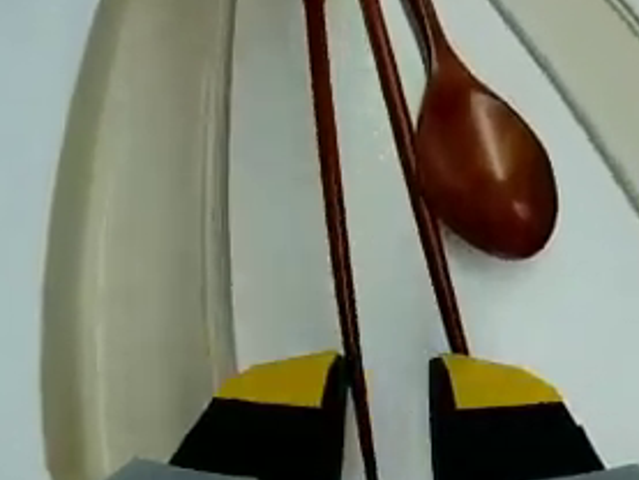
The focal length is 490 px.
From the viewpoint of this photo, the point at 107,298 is 144 mm away.
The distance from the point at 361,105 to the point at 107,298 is 105 mm.
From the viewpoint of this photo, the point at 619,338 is 121 mm away.
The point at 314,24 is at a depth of 165 mm.
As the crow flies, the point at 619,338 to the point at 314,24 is 148 mm.
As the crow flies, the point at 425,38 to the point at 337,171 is 60 mm.
